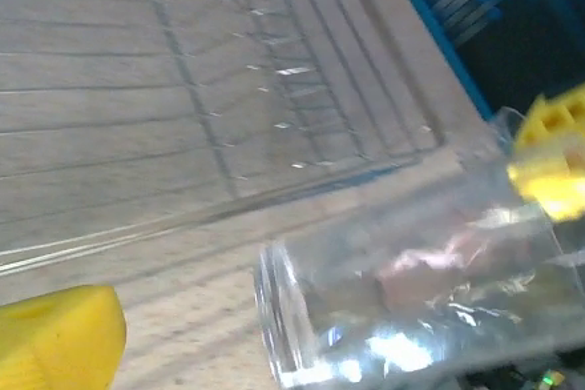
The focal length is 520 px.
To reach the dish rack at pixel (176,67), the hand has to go left.
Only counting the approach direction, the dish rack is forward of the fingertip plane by 37.1 centimetres.
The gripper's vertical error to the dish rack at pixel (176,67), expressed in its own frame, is 9.3 centimetres down.
